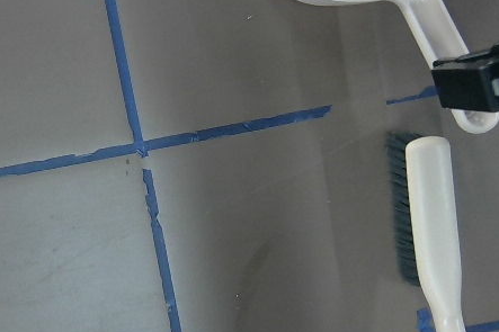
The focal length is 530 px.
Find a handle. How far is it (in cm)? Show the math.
Pixel: (430, 184)
Edges: (418, 272), (459, 267)
Span in the image = sqrt((459 - 418)^2 + (272 - 267)^2) = 41 px
Physical span: about 3.6 cm
Depth = focal length * physical span / span in the image = 530 * 3.6 / 41 = 46.5 cm
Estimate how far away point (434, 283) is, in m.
0.457
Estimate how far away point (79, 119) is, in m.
0.490
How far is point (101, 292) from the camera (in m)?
0.510
